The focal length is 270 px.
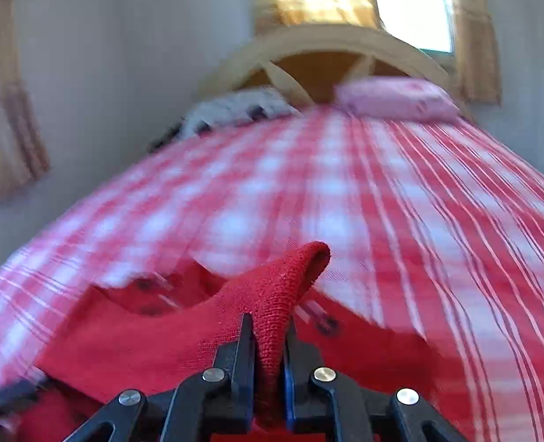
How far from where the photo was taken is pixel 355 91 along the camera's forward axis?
1090mm

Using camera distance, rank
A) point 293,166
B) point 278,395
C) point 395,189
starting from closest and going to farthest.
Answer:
1. point 278,395
2. point 395,189
3. point 293,166

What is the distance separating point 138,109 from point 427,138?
1.803 metres

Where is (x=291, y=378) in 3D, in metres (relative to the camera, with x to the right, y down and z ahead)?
(0.006, 0.047, 0.071)

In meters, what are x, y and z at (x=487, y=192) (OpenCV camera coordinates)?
(0.462, -0.075, 0.445)

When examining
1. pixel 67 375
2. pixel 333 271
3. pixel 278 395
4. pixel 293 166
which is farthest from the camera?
pixel 293 166

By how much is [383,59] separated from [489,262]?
4.823ft

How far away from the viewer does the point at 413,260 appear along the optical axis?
1.028 feet

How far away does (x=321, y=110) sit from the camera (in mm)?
1311

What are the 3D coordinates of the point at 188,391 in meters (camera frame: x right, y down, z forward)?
(-0.023, 0.046, 0.061)

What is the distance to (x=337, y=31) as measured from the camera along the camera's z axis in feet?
4.220

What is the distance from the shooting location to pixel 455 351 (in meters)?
0.190

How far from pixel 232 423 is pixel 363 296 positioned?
0.823 ft

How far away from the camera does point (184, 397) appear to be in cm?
5.8

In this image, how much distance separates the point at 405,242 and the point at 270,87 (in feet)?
4.665

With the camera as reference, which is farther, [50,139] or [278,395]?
[50,139]

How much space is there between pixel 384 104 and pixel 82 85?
5.962ft

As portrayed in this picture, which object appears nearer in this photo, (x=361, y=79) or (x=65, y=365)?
(x=65, y=365)

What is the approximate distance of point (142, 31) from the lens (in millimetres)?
1415

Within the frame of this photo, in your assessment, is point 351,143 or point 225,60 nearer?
point 351,143

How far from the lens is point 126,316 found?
0.273 metres

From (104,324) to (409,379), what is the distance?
1.061 ft

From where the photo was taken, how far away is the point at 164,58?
152.4 cm
